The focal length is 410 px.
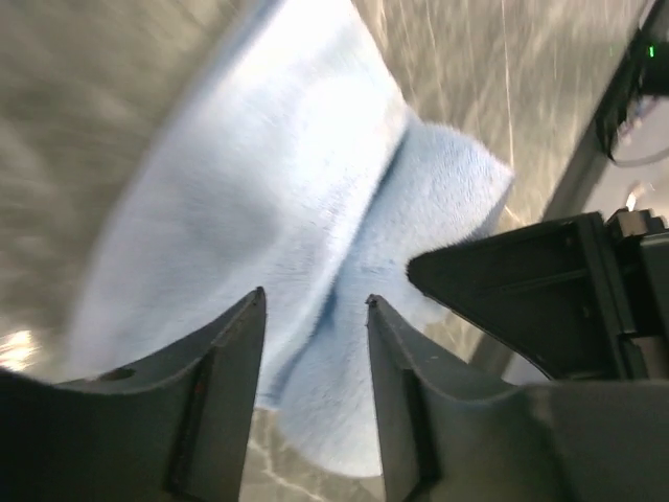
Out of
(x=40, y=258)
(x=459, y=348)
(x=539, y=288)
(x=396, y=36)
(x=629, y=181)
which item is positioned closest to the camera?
(x=40, y=258)

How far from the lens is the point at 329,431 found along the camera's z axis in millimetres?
180

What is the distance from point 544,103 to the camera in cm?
33.6

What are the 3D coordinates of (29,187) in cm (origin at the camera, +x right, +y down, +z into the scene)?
(-8.5, -1.8, 11.3)

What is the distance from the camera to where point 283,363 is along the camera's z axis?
19.3 cm

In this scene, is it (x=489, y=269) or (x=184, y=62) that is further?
(x=489, y=269)

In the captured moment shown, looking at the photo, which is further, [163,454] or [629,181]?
[629,181]

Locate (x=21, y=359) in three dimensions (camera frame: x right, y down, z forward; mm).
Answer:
(-97, 33, 126)

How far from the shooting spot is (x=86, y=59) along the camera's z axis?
11.3 centimetres

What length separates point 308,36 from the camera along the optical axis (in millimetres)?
157

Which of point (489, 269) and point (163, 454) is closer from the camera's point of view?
point (163, 454)

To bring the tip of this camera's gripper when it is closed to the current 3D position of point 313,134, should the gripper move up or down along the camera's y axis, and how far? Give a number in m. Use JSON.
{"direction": "up", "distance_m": 0.068}

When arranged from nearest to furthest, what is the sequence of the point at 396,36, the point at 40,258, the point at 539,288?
the point at 40,258 < the point at 539,288 < the point at 396,36

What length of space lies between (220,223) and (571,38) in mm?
340

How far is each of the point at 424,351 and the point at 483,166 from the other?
0.12 m

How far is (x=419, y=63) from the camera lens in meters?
0.21

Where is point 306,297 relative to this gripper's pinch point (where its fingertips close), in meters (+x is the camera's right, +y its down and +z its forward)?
(-0.006, 0.002, 0.039)

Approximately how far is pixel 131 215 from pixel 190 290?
1.47 inches

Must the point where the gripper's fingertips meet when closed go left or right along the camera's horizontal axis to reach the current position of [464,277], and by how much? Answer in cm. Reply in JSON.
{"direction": "right", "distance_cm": 6.5}

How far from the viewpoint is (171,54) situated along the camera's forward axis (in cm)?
12.8

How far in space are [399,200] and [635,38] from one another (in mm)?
454

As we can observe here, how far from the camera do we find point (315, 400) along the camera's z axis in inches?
7.28

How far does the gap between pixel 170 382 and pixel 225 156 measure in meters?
0.10

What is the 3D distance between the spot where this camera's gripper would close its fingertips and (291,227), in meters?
0.04

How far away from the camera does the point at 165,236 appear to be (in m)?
0.15

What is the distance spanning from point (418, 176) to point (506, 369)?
1.292 feet

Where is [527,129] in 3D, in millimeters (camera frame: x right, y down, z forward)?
(158, -101, 330)
